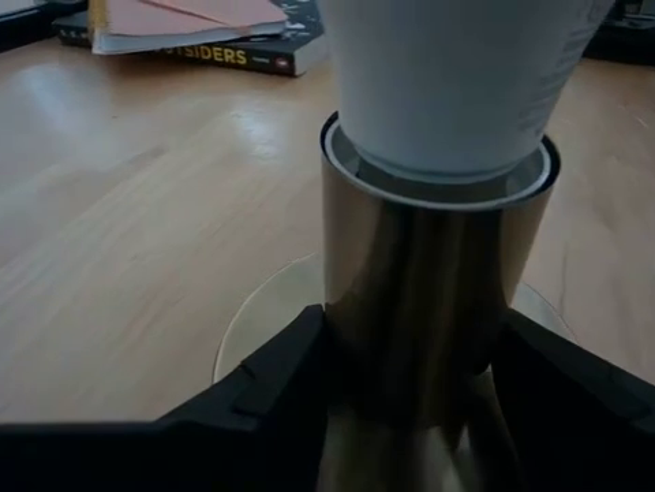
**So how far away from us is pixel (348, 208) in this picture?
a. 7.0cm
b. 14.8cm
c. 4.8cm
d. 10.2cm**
a

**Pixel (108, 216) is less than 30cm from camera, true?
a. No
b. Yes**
b

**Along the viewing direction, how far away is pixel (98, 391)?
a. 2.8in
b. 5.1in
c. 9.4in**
b

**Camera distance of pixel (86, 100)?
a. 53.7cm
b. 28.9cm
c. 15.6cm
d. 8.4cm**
b

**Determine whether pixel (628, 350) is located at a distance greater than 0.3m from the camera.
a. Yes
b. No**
b

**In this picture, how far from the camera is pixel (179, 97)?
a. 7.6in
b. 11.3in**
b

